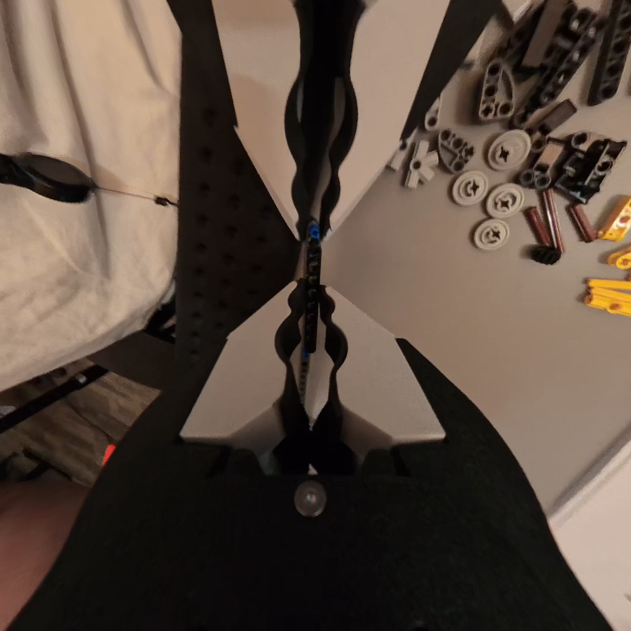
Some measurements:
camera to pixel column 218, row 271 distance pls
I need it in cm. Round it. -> 21cm or so.
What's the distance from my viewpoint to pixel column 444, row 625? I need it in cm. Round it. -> Maybe 4cm.
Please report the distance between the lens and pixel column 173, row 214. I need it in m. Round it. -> Roughly 0.23m.
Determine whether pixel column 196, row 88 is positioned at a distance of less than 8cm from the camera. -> No.
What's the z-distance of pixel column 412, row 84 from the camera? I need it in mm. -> The camera is 86mm from pixel column 412, row 84.
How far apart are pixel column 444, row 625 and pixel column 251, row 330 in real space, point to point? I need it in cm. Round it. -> 8cm
